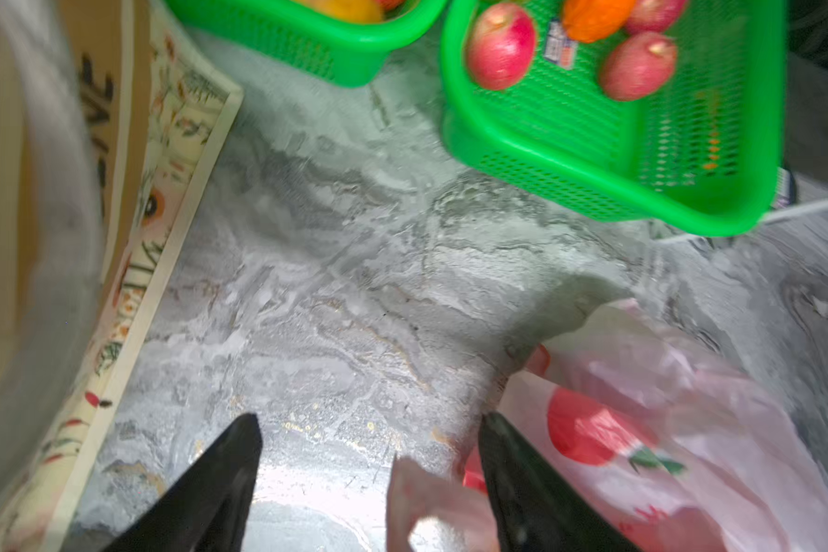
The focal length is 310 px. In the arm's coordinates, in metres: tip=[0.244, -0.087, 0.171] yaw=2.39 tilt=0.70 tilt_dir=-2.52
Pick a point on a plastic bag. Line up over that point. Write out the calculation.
Plastic bag: at (667, 438)
Going straight down, the gripper lands at: (336, 369)
Offset right in the image ≈ 0.180 m
Offset up in the image ≈ -0.029 m
Image right, in the arm's axes = (cos(yaw), sin(yaw)) = (cos(2.39), sin(2.39)) = (-0.731, 0.683)
Image up, in the arm's axes = (-sin(yaw), cos(yaw)) = (-0.683, -0.731)
Move = offset right × image right + offset up × image up = 0.180 × (-0.731, 0.683) + (-0.029) × (-0.683, -0.731) = (-0.112, 0.144) m
New position = tip + move = (0.244, -0.087) + (-0.112, 0.144) = (0.132, 0.057) m
Length of the move = √((-0.112)² + 0.144²) = 0.182 m
Lined up before moving (within 0.02 m)? 0.182 ≥ 0.02, so no
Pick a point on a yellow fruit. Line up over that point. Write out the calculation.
Yellow fruit: at (359, 10)
Going straight down, the gripper lands at: (336, 369)
Offset right in the image ≈ 0.011 m
Offset up in the image ≈ 0.255 m
Image right, in the arm's axes = (cos(yaw), sin(yaw)) = (cos(2.39), sin(2.39)) = (-0.731, 0.683)
Image up, in the arm's axes = (-sin(yaw), cos(yaw)) = (-0.683, -0.731)
Move = offset right × image right + offset up × image up = 0.011 × (-0.731, 0.683) + 0.255 × (-0.683, -0.731) = (-0.182, -0.179) m
New position = tip + move = (0.244, -0.087) + (-0.182, -0.179) = (0.062, -0.266) m
Length of the move = √((-0.182)² + (-0.179)²) = 0.255 m
Lined up before moving (within 0.02 m)? 0.255 ≥ 0.02, so no
